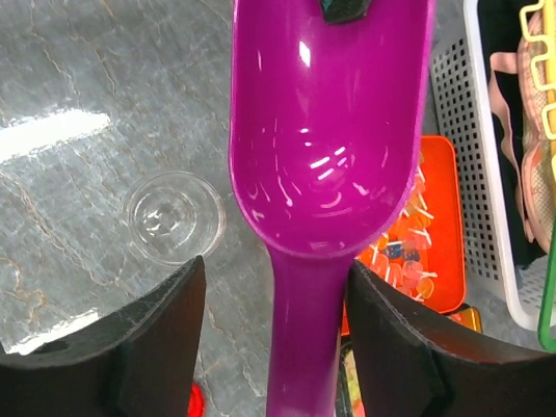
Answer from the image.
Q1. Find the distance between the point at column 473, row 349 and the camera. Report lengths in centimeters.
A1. 7.0

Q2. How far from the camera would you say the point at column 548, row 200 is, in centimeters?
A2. 40.1

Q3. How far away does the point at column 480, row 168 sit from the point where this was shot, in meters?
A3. 0.404

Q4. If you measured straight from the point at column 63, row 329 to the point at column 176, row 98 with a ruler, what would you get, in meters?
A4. 0.229

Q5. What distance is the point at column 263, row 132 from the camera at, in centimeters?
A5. 13.2

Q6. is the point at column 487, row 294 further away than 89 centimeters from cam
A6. no

